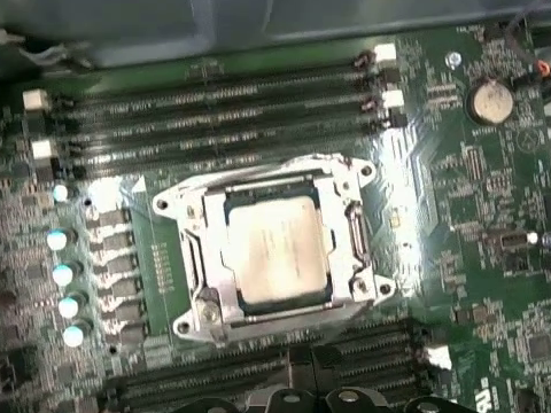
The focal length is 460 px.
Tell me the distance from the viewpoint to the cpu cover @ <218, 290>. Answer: Around 7.9 inches.
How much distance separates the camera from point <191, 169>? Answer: Around 8.0 inches.
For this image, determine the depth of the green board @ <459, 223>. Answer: Around 8.6 inches.
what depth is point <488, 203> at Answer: Around 8.6 inches.
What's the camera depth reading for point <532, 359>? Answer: Around 8.8 inches.
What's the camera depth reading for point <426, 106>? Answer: Around 8.5 inches.
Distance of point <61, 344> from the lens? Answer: Around 7.9 inches.
